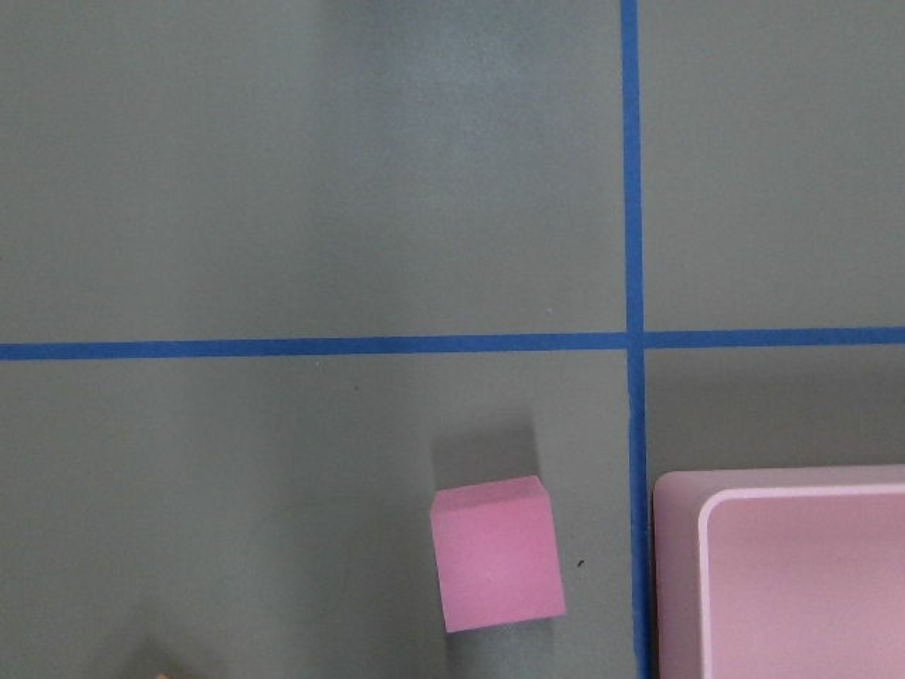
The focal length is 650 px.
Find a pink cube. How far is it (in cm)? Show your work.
Location: (495, 536)
Endpoints: (486, 484), (506, 622)
Apparent span = √((506 − 486)² + (622 − 484)²) = 139 px
Real span ≈ 7.3 cm
Distance = focal length × real span / apparent span = 650 × 7.3 / 139 = 34.1 cm
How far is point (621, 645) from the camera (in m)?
0.38
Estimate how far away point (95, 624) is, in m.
0.39
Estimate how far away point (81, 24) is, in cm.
39.8
